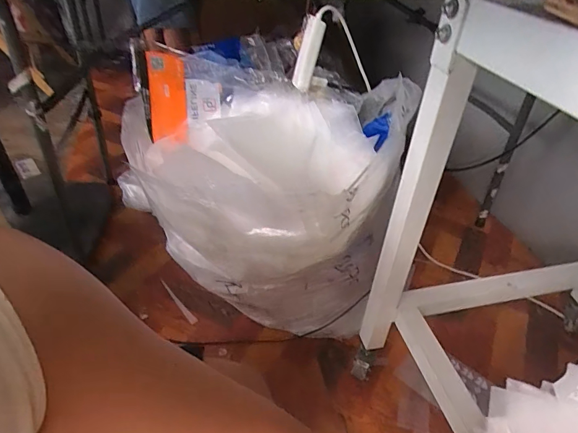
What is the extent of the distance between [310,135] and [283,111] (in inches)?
2.89

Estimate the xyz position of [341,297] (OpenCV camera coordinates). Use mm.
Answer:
(121, 186, 921)

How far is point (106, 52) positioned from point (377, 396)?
214.3 cm

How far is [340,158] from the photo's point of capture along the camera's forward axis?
0.827m

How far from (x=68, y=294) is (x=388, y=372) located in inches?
32.65

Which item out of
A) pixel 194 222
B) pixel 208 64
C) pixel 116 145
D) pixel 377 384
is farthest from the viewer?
pixel 116 145

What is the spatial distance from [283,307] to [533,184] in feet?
2.732

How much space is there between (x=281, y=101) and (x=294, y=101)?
2.6cm

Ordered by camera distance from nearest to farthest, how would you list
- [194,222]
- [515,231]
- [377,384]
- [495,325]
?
[194,222] < [377,384] < [495,325] < [515,231]

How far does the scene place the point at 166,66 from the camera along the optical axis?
0.797 m

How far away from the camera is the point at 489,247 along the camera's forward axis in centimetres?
131.9

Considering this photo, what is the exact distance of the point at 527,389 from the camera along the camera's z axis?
20.38 inches

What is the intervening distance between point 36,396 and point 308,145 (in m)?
0.703

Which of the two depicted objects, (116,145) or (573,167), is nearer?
(573,167)

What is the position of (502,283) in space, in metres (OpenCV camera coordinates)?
(0.466, 0.147, 0.882)

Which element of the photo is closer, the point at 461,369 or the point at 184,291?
the point at 461,369

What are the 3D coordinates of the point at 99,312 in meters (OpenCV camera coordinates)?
(-0.117, 0.059, 0.250)

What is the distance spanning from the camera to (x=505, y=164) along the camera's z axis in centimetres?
120.0

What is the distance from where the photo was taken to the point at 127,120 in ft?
2.525

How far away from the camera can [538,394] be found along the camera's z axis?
1.700 ft

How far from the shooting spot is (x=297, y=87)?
2.687 ft

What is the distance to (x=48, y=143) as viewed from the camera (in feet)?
2.757

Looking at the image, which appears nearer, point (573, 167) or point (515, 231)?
point (573, 167)
